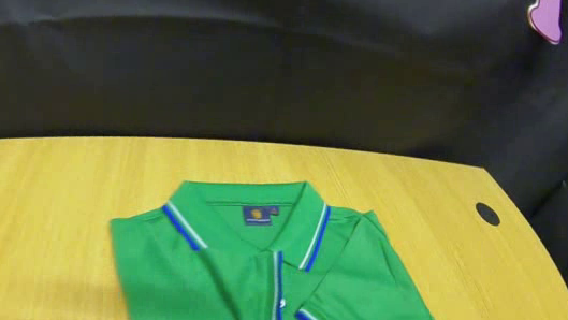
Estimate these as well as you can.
**Estimate the distance between the camera and the striped collar at (193,215). Reply in plain English.**
That's 311 millimetres.

**Estimate the distance between the camera and the spot at pixel (156,237). Reply in plain English.**
That's 280 millimetres.

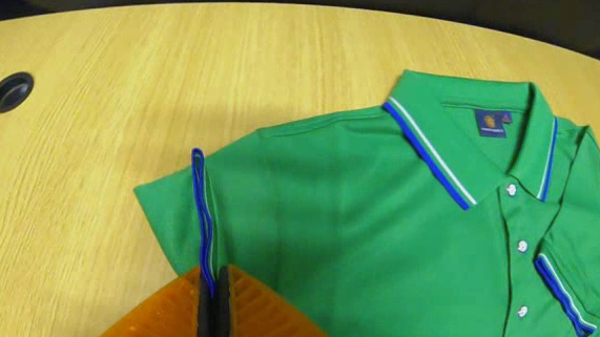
**Estimate the distance between the camera and the green polo shirt at (392,244). Reply in plain English.**
That's 184 millimetres.

**Estimate the distance between the camera and the wooden table at (55,171). Reply in plain English.**
That's 182 millimetres.

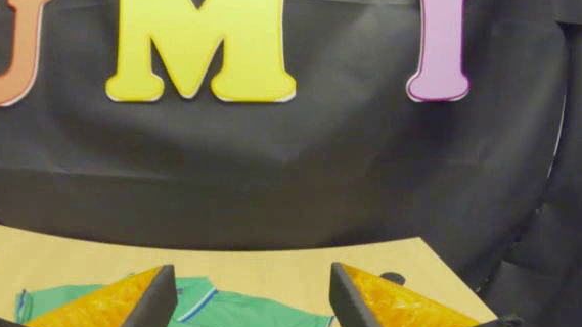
**Estimate the distance between the camera and the spot at pixel (244,144). Reply in plain English.**
That's 592 millimetres.

**Estimate the distance between the camera and the spot at pixel (119,174). Reply in plain English.**
That's 579 millimetres.

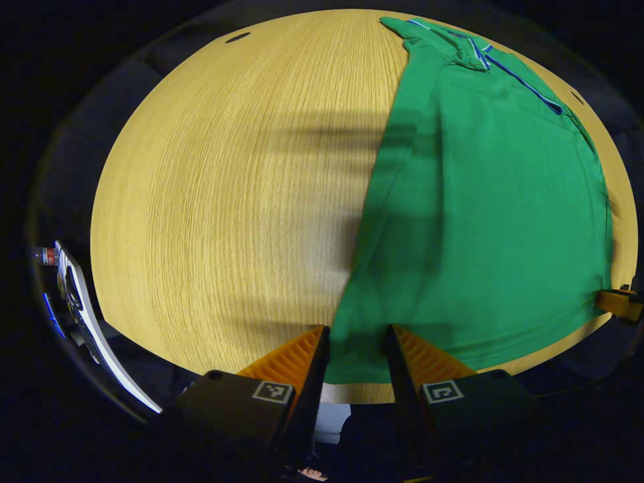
**Estimate the distance between the camera and the green shirt at (492,221). Reply in plain English.**
That's 117 millimetres.

**Estimate the distance between the camera and the spot at pixel (360,359). Reply in plain English.**
That's 127 millimetres.

